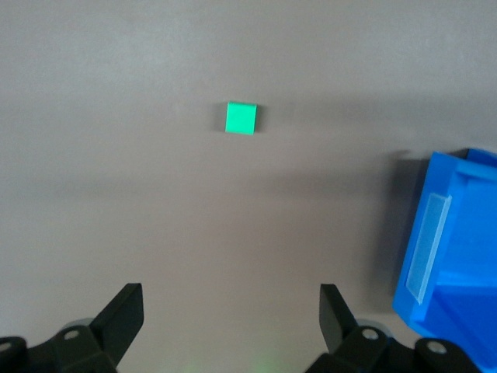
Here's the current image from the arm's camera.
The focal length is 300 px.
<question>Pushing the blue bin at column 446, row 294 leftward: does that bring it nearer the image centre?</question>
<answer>yes</answer>
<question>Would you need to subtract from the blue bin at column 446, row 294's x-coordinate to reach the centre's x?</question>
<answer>yes</answer>
